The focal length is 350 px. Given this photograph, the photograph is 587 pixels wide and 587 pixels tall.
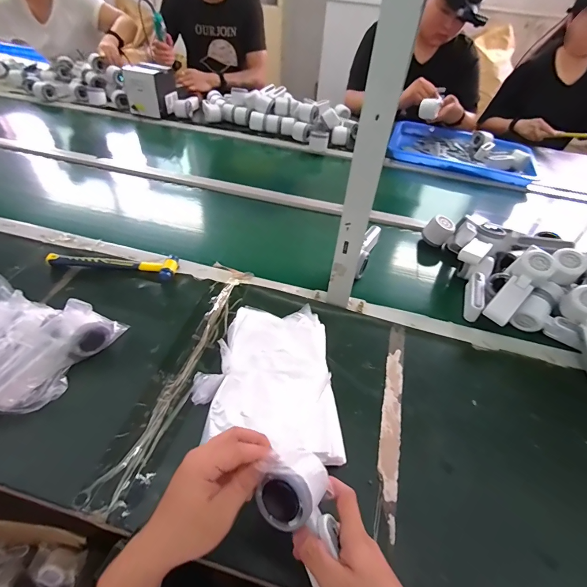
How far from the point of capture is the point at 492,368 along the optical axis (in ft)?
1.913

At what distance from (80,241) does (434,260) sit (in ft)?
2.639

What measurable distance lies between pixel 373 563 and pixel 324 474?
80 mm

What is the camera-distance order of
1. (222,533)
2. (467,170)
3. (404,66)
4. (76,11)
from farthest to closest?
(76,11)
(467,170)
(404,66)
(222,533)

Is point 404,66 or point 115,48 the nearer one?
point 404,66

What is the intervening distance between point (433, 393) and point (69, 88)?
162.0 centimetres

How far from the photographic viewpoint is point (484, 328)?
2.116 feet

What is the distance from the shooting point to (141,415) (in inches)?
18.96

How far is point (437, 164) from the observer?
1106 mm

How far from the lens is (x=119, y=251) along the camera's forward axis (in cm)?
72.6

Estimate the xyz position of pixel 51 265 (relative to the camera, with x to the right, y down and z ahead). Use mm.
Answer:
(-465, -54, 669)

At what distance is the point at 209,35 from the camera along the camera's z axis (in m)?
1.478

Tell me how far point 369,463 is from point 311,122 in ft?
3.523

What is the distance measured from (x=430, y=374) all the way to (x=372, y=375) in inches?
3.87

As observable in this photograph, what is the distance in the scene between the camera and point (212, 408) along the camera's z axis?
450mm

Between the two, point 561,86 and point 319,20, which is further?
point 319,20

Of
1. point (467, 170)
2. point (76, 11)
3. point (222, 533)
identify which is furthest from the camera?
point (76, 11)

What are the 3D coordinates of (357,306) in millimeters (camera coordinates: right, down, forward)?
(119, 25, 649)

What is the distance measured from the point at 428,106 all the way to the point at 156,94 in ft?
3.009

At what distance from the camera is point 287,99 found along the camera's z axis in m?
1.231

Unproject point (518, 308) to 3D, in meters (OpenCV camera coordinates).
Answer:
(0.392, 0.026, 0.607)

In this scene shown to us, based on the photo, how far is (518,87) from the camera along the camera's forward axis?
1484 mm
